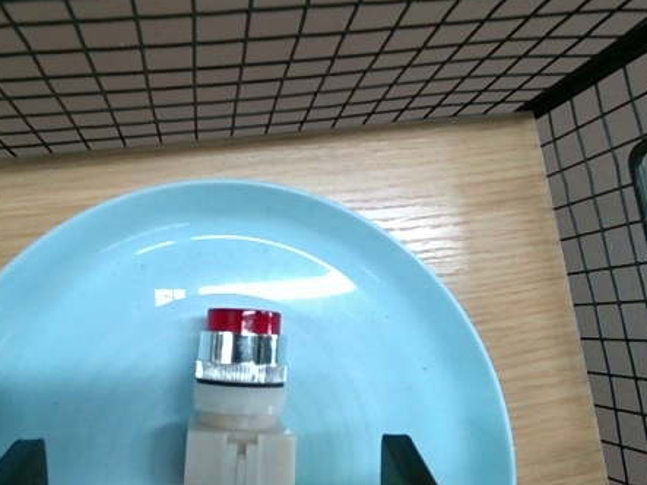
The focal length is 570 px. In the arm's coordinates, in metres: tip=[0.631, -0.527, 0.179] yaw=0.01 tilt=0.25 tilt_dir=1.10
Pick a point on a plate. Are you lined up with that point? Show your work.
Plate: pixel (72, 348)
Where the gripper would land: (217, 449)
Offset right in the image ~ -0.046 m
Offset up in the image ~ 0.029 m
Image right, in the arm's axes = (cos(yaw), sin(yaw)) = (cos(0.01), sin(0.01)) = (1.000, 0.010)
Image up, in the arm's axes = (-sin(yaw), cos(yaw)) = (-0.010, 1.000)
Move = offset right * image right + offset up * image up = -0.046 * (1.000, 0.010) + 0.029 * (-0.010, 1.000) = (-0.046, 0.029) m
Goal = tip + move = (0.631, -0.527) + (-0.046, 0.029) = (0.585, -0.498) m
Distance to move = sqrt((-0.046)**2 + 0.029**2) = 0.054 m
Lined up (within 0.02 m)? 0.054 >= 0.02, so no
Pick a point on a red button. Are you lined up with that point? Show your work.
Red button: pixel (240, 434)
Where the gripper would land: (217, 449)
Offset right in the image ~ 0.007 m
Offset up in the image ~ 0.005 m
Image right, in the arm's axes = (cos(yaw), sin(yaw)) = (cos(0.01), sin(0.01)) = (1.000, 0.010)
Image up, in the arm's axes = (-sin(yaw), cos(yaw)) = (-0.010, 1.000)
Move = offset right * image right + offset up * image up = 0.007 * (1.000, 0.010) + 0.005 * (-0.010, 1.000) = (0.007, 0.005) m
Goal = tip + move = (0.631, -0.527) + (0.007, 0.005) = (0.638, -0.522) m
Distance to move = sqrt(0.007**2 + 0.005**2) = 0.009 m
Lined up (within 0.02 m)? 0.009 < 0.02, so yes
